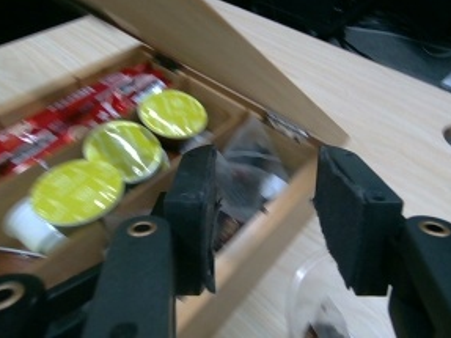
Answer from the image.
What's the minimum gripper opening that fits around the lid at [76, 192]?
Best guess: 53 mm.
